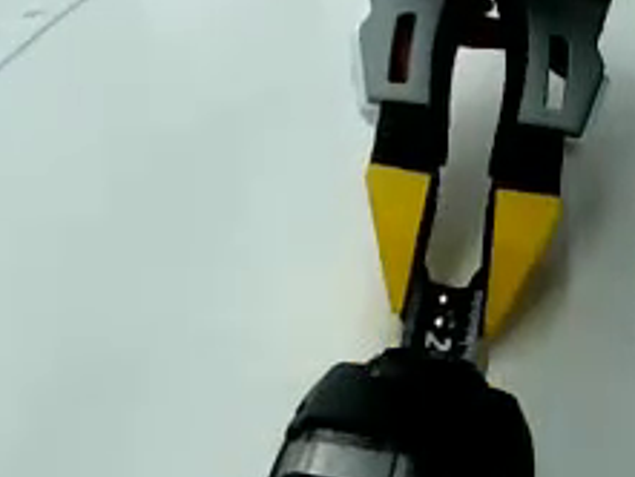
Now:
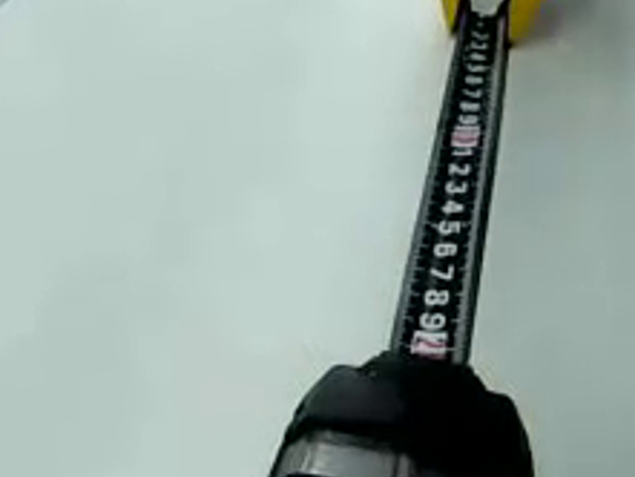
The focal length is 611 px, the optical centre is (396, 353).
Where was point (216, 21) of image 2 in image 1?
[234, 63]
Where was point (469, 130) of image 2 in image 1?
moved
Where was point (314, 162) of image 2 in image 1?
[326, 193]
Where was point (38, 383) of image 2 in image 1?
[60, 394]
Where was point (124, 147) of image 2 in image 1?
[147, 179]
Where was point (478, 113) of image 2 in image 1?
moved
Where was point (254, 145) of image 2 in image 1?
[269, 177]
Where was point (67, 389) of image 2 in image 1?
[88, 399]
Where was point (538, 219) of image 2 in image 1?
hidden
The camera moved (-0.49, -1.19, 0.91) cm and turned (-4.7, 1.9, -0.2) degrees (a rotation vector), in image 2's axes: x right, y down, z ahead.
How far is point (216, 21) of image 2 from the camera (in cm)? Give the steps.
In image 1: (234, 63)
Lens distortion: too large to triangulate
Depth by eye ≈ 29.0 cm
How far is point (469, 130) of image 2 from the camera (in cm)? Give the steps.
In image 1: it moved, so can't triangulate
Depth by eye ≈ 24.9 cm
